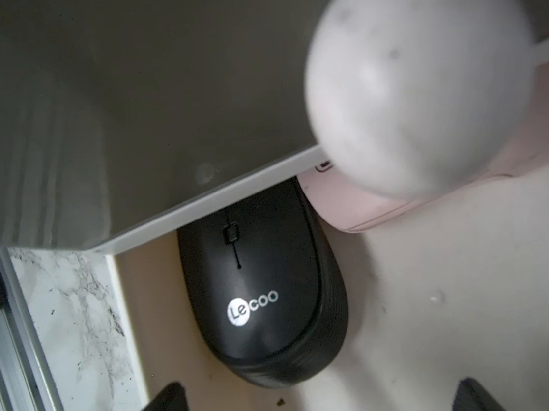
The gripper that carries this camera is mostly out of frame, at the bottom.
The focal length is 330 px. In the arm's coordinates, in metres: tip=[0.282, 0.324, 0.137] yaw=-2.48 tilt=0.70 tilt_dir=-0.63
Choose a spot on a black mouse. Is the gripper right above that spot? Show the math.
Black mouse: pixel (265, 286)
Where the gripper would land: (358, 346)
Offset right in the picture ≈ -0.030 m
Offset up in the picture ≈ 0.033 m
Picture right, in the arm's axes = (cos(yaw), sin(yaw)) = (cos(-2.48), sin(-2.48)) = (-0.789, -0.614)
Picture up, in the arm's axes = (-sin(yaw), cos(yaw)) = (0.614, -0.789)
Move = offset right × picture right + offset up × picture up = -0.030 × (-0.789, -0.614) + 0.033 × (0.614, -0.789) = (0.044, -0.008) m
Target = tip + move = (0.282, 0.324) + (0.044, -0.008) = (0.326, 0.316) m
Length of the move = √(0.044² + (-0.008)²) = 0.045 m
Lined up (within 0.02 m)? 0.045 ≥ 0.02, so no
